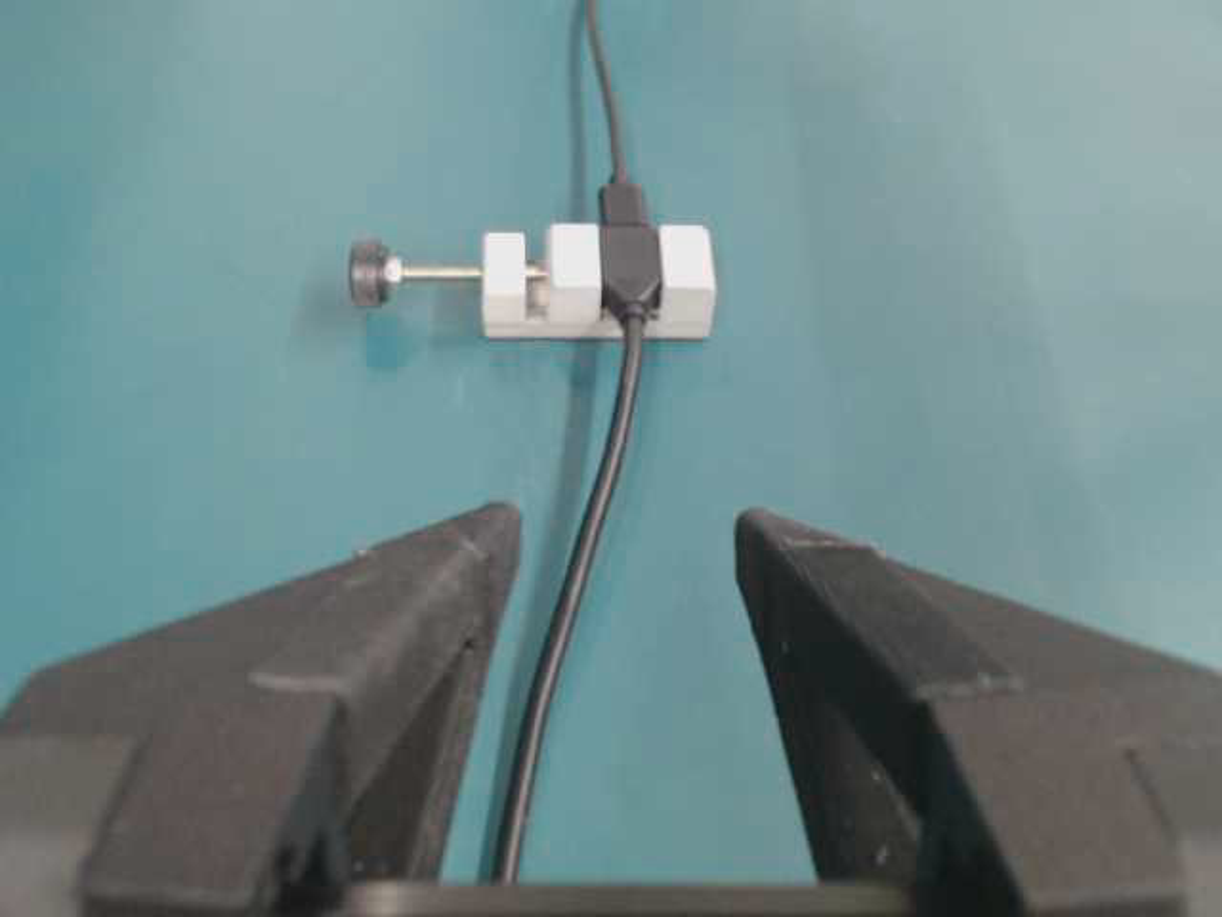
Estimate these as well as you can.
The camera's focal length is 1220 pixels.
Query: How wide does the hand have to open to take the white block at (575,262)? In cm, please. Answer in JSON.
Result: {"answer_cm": 1.4}
